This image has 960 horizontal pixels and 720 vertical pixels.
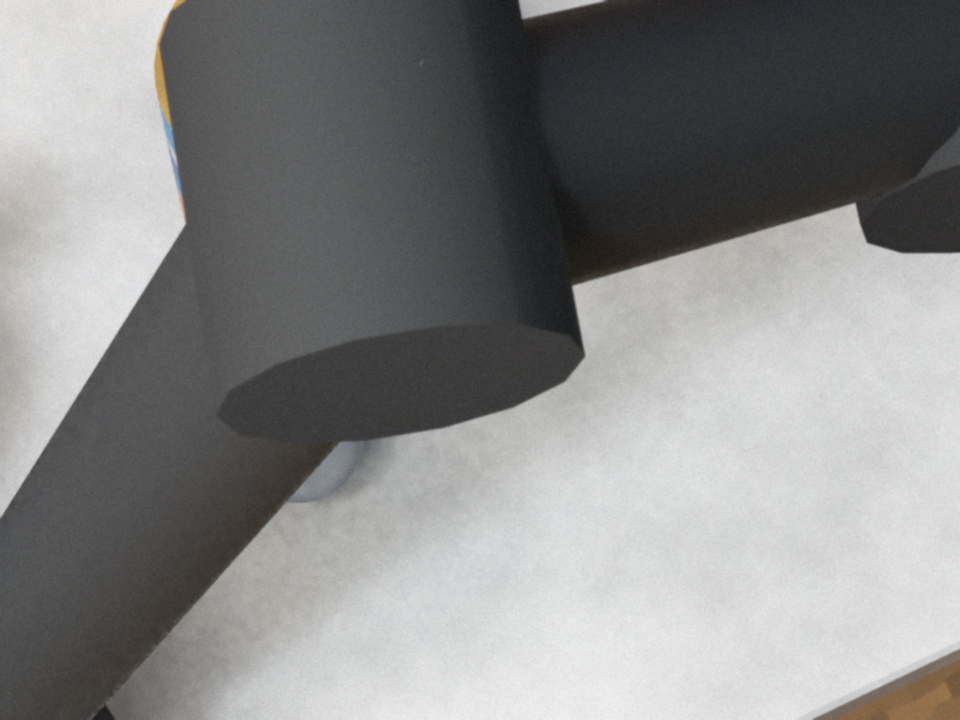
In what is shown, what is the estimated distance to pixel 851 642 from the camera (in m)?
1.01

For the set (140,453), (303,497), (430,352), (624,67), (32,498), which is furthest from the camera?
(303,497)

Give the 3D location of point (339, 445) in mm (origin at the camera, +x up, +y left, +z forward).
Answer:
(-26, 42, 986)

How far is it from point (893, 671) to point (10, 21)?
13.70 inches

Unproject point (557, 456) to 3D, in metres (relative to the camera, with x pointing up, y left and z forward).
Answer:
(-0.030, -0.024, 1.021)

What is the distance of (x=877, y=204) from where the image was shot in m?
0.61

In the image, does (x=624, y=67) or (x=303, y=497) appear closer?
(x=624, y=67)

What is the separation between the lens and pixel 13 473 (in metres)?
1.02

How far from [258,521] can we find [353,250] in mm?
145

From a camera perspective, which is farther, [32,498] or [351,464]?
[351,464]

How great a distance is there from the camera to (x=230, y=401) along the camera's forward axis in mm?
514

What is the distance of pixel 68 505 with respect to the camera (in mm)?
654

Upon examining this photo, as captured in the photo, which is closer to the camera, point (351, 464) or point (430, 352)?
point (430, 352)

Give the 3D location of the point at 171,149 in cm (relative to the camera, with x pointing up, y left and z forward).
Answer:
(6.2, 9.0, 96.5)

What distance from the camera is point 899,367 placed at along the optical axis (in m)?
1.03

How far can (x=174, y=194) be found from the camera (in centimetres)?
104.3

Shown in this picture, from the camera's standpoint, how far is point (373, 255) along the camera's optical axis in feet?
1.63

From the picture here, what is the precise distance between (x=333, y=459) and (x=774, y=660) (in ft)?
0.49

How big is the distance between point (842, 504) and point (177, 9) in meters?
0.53

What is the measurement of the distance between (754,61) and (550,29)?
38 mm

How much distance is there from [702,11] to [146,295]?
113 mm

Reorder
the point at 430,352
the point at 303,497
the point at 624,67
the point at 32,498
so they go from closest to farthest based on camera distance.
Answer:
the point at 430,352 → the point at 624,67 → the point at 32,498 → the point at 303,497

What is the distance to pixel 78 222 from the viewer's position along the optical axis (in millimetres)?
1040
